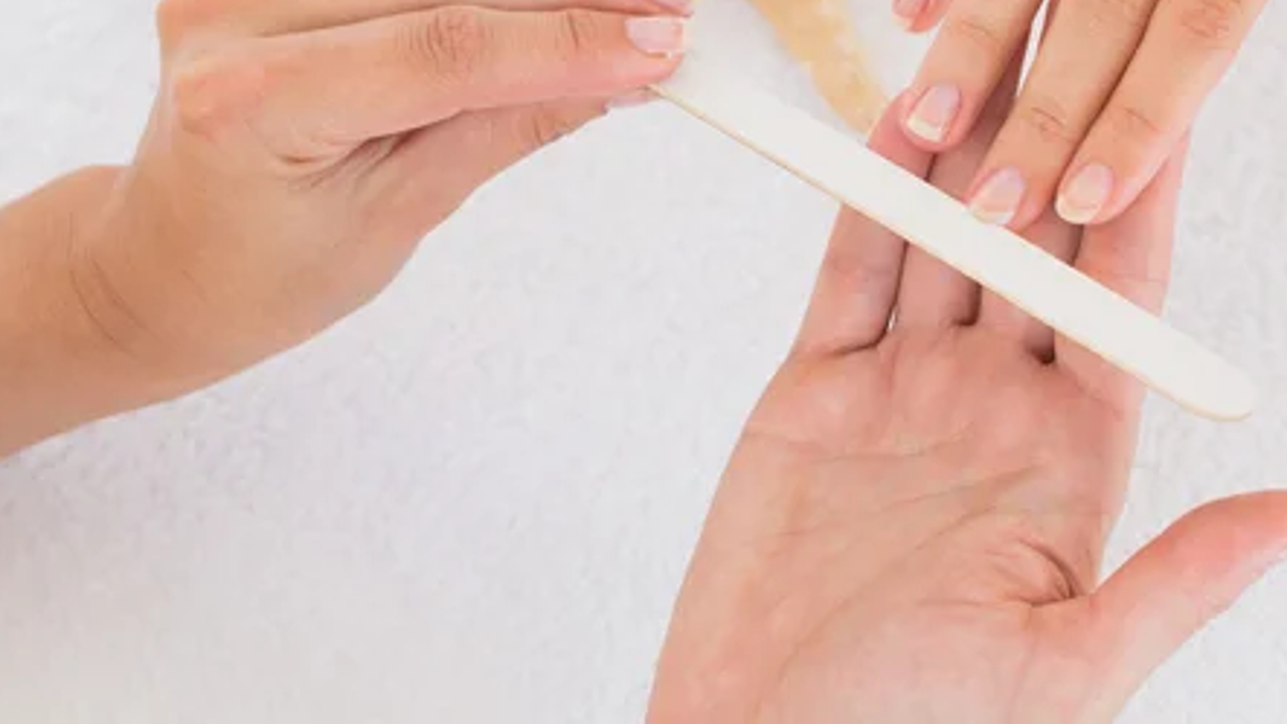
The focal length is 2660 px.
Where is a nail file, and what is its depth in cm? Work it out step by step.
Pixel: (968, 242)
Edges: (678, 74), (1253, 405)
Apparent size = √((1253 - 678)² + (405 - 74)²) = 663 px
True size ≈ 12.7 cm
Distance from the camera = focal length × true size / apparent size = 2660 × 12.7 / 663 = 51.0 cm
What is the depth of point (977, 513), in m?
0.510
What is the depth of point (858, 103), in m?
0.644
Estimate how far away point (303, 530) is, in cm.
63.3
